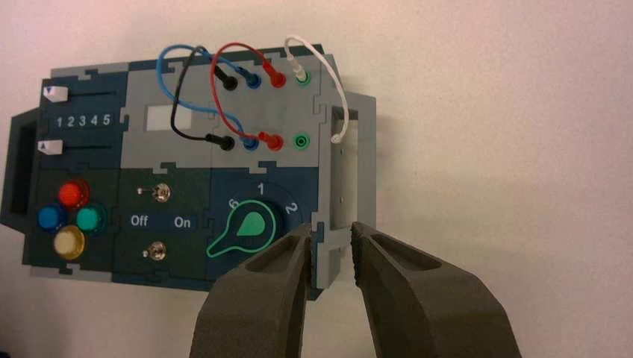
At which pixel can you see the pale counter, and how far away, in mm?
[486,171], 315 mm

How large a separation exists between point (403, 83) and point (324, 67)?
11.3 centimetres

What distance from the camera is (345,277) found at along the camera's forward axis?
335mm

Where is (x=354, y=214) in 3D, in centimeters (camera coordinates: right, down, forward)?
(4.5, 3.6, 33.4)

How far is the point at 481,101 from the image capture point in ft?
1.060

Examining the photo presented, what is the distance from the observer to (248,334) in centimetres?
6.9

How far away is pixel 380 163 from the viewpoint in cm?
33.9

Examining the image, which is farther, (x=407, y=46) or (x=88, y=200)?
(x=407, y=46)

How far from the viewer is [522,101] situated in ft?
1.031

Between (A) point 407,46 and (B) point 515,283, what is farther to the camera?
(A) point 407,46

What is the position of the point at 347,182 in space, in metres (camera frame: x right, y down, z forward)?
(0.038, 0.002, 0.337)

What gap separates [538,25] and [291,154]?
0.937ft

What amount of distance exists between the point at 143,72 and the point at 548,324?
0.455 meters

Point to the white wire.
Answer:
(344, 95)

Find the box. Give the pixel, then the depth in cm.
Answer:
(166,156), 29.8 cm

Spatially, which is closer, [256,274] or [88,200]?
[256,274]

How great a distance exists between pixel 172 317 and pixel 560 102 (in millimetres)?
476

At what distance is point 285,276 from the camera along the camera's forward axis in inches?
3.34

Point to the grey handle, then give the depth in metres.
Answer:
[366,166], 0.256 metres

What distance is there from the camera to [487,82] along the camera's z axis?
12.73 inches

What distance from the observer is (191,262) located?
0.282 meters
